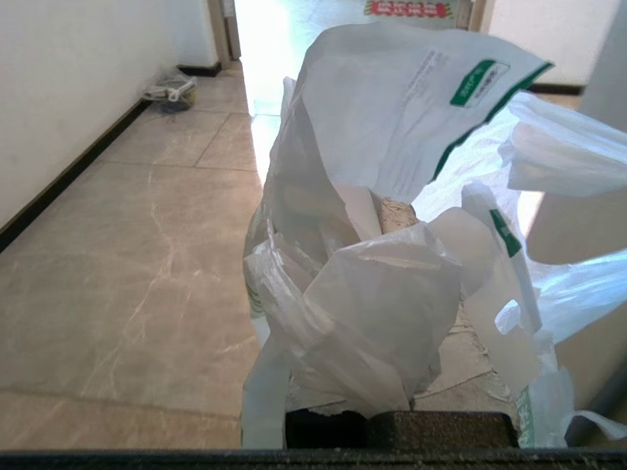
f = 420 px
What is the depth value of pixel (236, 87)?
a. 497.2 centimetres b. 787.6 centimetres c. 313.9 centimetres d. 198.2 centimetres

d

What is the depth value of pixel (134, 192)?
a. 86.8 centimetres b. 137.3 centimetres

b

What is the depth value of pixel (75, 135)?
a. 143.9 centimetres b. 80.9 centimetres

a

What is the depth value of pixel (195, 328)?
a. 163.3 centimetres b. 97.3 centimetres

b

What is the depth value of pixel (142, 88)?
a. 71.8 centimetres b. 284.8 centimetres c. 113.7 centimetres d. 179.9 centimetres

d

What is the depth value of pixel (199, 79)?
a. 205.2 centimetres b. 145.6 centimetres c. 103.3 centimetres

a

